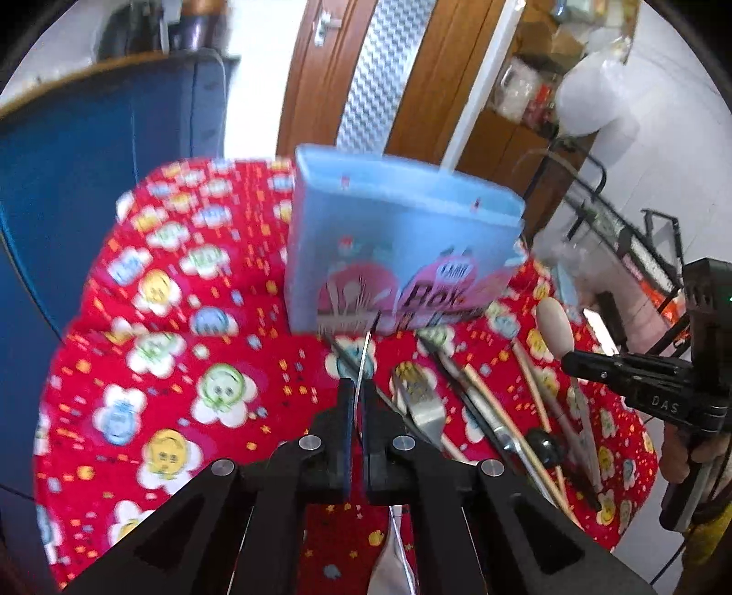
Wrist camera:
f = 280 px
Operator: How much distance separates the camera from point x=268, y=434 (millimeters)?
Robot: 141mm
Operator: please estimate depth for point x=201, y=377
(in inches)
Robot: 5.9in
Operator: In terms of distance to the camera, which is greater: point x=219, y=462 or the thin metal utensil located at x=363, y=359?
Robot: The thin metal utensil located at x=363, y=359
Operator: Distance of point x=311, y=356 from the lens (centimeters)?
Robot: 18.0cm
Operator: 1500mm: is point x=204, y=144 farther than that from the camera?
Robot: No
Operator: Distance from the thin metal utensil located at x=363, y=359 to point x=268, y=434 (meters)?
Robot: 0.079m
